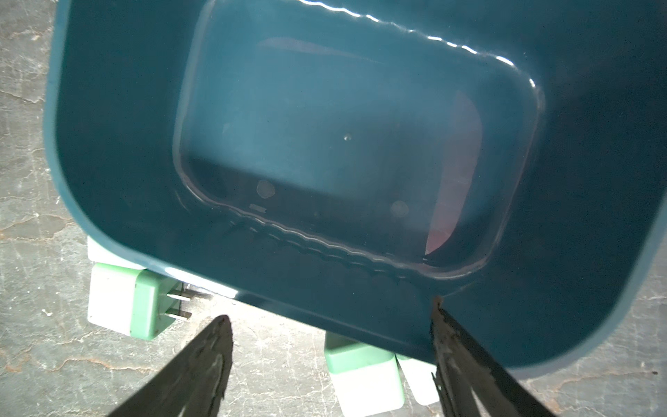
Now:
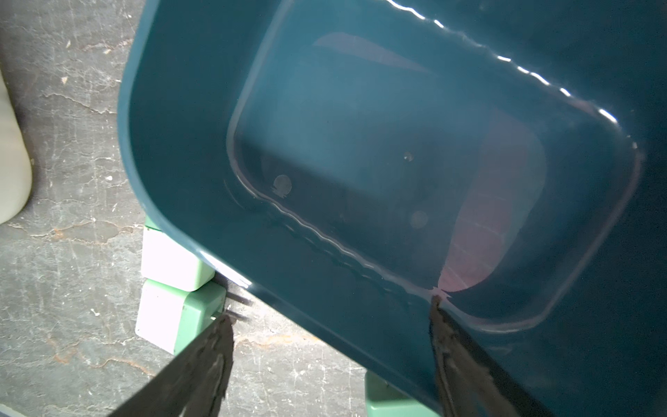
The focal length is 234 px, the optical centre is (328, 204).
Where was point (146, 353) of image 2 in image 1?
[106, 347]
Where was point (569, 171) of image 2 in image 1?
[486, 117]
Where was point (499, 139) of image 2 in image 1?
[424, 94]
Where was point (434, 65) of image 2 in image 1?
[360, 29]
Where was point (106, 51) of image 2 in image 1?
[35, 37]
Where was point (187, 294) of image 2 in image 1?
[138, 272]
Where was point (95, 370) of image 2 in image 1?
[52, 374]
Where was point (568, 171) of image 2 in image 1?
[485, 117]
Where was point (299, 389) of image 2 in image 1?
[266, 357]
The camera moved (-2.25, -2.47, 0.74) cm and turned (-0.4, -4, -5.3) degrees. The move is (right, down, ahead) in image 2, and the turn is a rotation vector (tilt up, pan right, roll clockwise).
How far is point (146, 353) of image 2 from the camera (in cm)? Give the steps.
In image 1: (106, 347)
Lens distortion: small, but non-square pixels can throw off triangulation
Depth by eye ≈ 18.6 cm
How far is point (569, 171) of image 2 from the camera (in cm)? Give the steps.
In image 1: (486, 117)
Lens distortion: small
Without the rotation = (486, 117) rotated by (0.4, 4, 5.3) degrees = (519, 127)
Parallax in x = 519 - 569 = -50 px
Pixels from centre = 519 - 328 = 191 px
Depth = (focal length × move right - pixels from centre × move ahead) / parallax = (234 × (-2.25) - 191 × 0.74) / (-50) = (-526.5 - 141.34) / (-50) = -667.84 / (-50) = 13.4 cm
